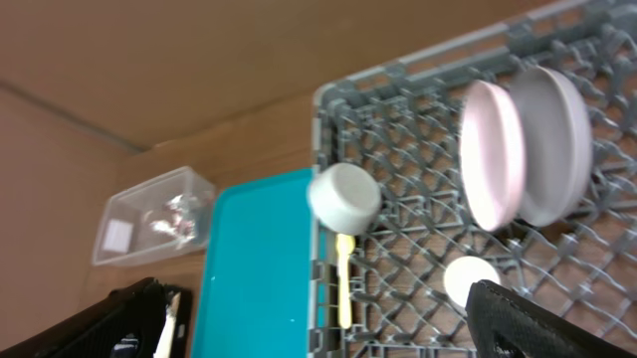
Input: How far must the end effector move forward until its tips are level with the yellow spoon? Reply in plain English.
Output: The yellow spoon lies ahead of the gripper tips, along the gripper axis, by 35.8 centimeters.
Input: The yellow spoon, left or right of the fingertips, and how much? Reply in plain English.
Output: Relative to the jaws, the side-to-side position of the yellow spoon is 4.7 centimeters to the right.
